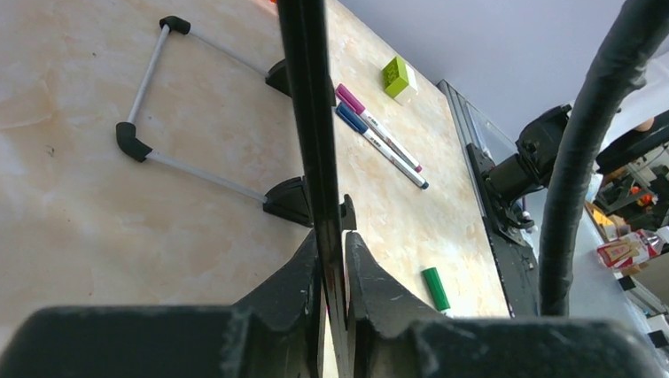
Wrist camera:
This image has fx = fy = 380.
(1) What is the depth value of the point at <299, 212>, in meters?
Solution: Approximately 0.278 meters.
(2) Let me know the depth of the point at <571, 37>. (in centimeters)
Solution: Estimated at 75.1 centimeters.
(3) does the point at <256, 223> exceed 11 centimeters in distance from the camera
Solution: Yep
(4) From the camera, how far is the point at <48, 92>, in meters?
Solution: Close to 0.211 meters.
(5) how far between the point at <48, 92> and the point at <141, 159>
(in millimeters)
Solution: About 60 millimeters, straight-line.
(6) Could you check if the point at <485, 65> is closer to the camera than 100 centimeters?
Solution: Yep
